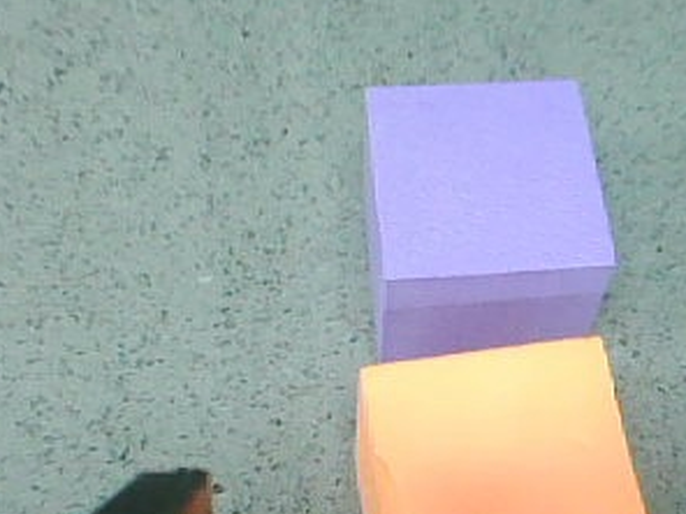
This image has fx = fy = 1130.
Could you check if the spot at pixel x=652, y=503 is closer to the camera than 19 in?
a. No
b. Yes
b
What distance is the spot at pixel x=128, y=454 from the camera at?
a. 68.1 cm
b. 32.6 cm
b
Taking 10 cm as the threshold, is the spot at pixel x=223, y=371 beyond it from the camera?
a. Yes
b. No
a
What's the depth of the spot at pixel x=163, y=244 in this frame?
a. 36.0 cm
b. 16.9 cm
a
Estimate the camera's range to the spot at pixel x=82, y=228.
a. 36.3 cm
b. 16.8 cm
a
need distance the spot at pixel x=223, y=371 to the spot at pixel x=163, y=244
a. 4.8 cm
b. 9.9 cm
a
